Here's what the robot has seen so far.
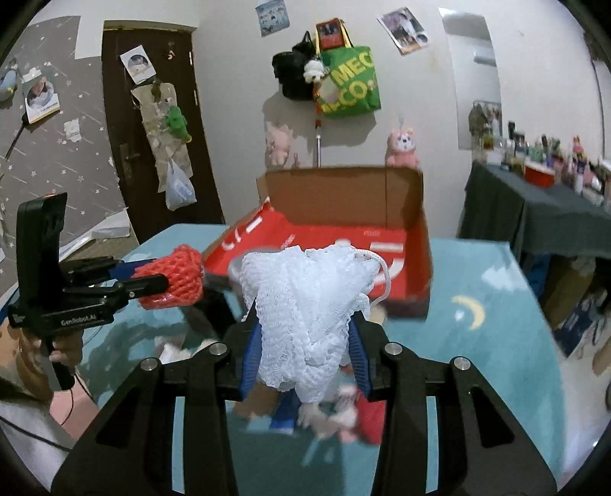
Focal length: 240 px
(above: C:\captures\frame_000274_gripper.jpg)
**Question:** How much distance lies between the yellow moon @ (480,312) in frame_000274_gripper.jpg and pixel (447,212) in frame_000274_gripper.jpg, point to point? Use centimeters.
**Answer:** 117.6 cm or so.

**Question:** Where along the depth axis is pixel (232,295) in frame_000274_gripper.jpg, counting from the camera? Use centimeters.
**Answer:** 36.5 cm, roughly.

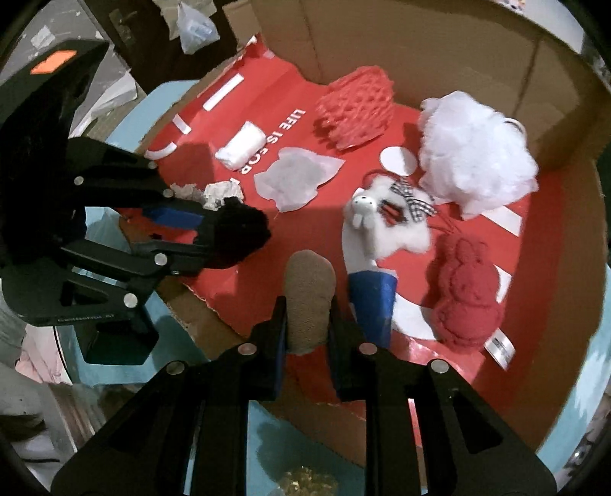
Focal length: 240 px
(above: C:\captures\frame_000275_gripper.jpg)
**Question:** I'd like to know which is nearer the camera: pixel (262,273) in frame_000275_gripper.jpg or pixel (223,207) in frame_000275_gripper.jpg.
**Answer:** That's pixel (223,207) in frame_000275_gripper.jpg.

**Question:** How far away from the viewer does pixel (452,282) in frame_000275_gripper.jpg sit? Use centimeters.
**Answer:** Its depth is about 10.9 cm.

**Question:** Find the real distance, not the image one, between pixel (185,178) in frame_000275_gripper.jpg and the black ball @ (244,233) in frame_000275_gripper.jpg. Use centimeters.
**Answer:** Roughly 11.9 cm in a straight line.

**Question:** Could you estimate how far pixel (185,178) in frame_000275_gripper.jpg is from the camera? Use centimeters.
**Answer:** Around 20.2 cm.

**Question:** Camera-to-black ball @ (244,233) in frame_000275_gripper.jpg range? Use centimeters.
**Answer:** About 13.6 cm.

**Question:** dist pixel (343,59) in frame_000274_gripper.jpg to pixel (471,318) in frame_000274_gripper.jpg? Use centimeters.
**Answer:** It comes to 115.7 cm.

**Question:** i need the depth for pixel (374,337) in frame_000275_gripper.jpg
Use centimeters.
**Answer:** Its depth is about 11.5 cm.

